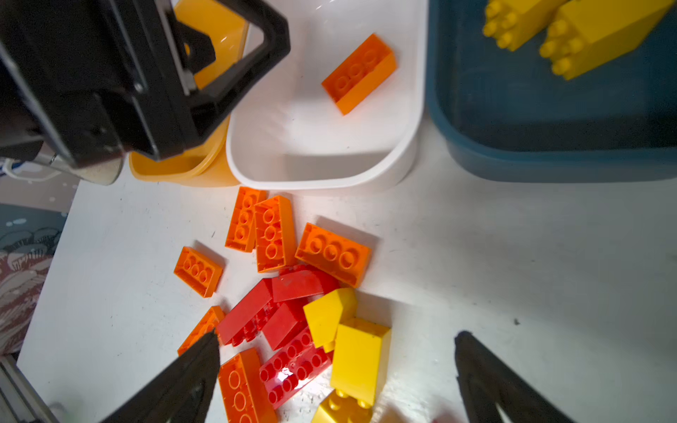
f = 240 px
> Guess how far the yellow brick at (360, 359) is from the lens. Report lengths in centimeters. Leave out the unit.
15.8
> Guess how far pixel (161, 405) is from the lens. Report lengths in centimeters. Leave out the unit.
6.4
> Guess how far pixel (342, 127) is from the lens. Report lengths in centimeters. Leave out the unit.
23.7
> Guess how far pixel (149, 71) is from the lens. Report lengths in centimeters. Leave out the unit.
6.8
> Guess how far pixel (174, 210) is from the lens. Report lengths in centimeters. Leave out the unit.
33.0
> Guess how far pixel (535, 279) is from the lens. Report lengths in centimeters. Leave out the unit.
15.3
